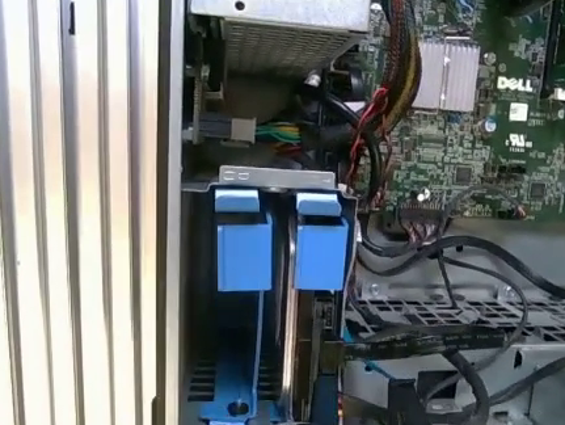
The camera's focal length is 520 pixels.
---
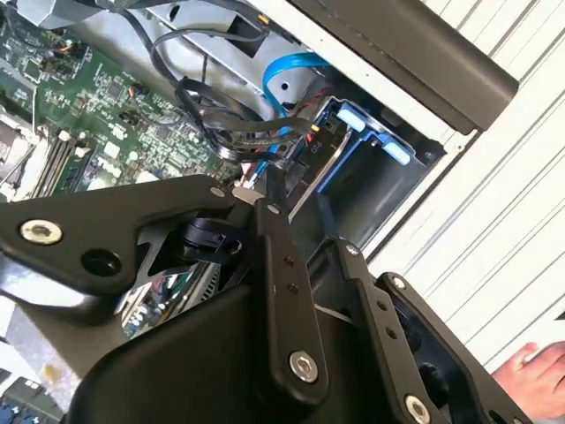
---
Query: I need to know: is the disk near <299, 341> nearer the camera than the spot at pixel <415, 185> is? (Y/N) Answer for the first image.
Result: Y
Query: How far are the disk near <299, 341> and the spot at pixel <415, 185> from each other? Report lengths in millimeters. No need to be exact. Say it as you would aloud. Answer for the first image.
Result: one hundred seventy millimetres
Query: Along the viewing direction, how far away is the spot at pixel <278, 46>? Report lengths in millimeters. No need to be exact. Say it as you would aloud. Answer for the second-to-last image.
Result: two hundred twenty-two millimetres
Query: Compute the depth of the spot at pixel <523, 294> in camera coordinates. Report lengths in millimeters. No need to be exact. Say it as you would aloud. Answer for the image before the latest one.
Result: three hundred sixty-four millimetres
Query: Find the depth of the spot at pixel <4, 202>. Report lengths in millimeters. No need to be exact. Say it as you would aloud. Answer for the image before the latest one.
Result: three hundred thirty-four millimetres
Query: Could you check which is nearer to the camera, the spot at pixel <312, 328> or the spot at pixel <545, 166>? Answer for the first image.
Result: the spot at pixel <312, 328>
